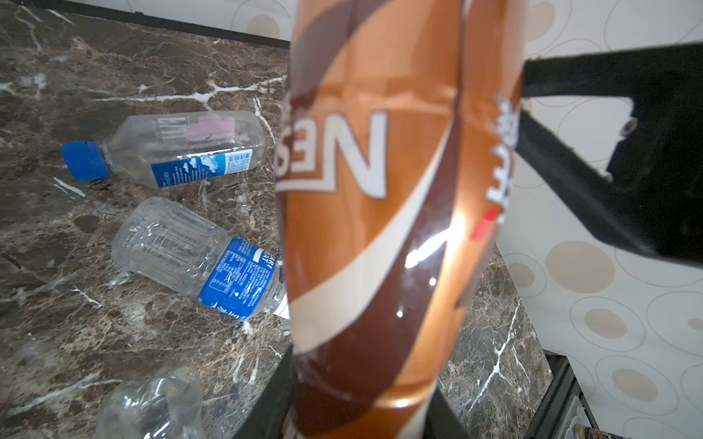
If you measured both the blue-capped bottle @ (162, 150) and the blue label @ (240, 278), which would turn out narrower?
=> the blue label
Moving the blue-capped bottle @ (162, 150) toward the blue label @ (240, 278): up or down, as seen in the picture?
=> down
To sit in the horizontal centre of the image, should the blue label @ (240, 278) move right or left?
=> right
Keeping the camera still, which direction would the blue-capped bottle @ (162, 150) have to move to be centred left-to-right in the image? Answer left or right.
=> right
